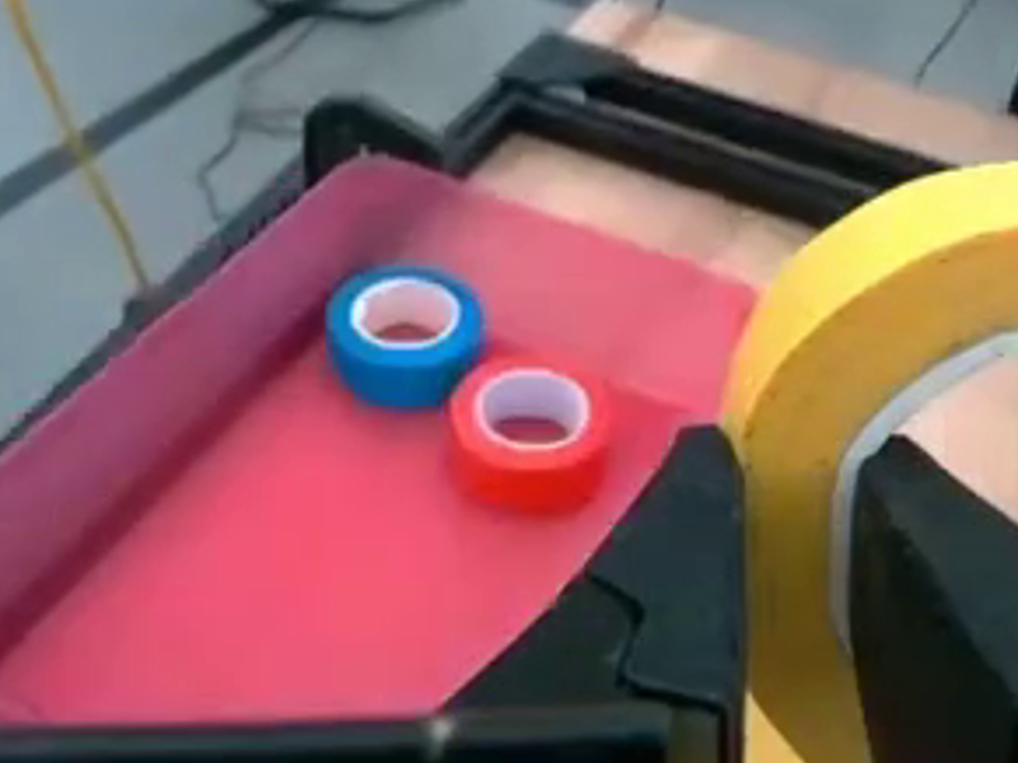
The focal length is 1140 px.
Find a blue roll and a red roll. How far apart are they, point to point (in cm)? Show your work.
Blue roll: at (407, 309), depth ≈ 46.2 cm
Red roll: at (533, 432), depth ≈ 44.0 cm
Difference in the image plane ≈ 7.2 cm
Depth difference = 46.2 - 44.0 = 2.2 cm
Total distance = sqrt(difference in the image plane^2 + depth difference^2) = sqrt(7.2^2 + 2.2^2) = 7.5 cm
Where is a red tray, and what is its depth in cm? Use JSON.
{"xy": [222, 558], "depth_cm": 38.8}
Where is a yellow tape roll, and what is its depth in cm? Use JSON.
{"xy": [1012, 257], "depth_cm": 8.8}
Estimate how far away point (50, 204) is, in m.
1.785
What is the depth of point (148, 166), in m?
1.945
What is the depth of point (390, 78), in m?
2.257
